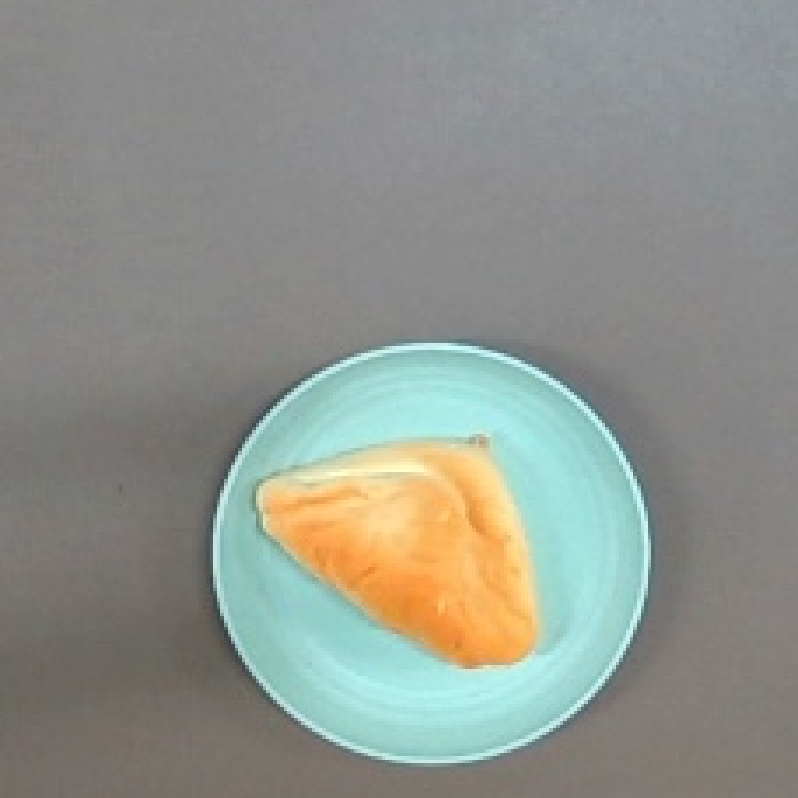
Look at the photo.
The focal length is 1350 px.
How wide must the gripper open to fit around the green plate at pixel (334, 670) (m)?

About 0.200 meters.

Give me the direct distance from the orange pastry at pixel (411, 530) to the green plate at pixel (334, 670). Use m.

My estimate is 0.091 meters.

Could you tell me the width of the orange pastry at pixel (411, 530) (m)?

Roughly 0.092 meters.

The orange pastry at pixel (411, 530) is how far from the camera (m)?

Depth: 0.595 meters.

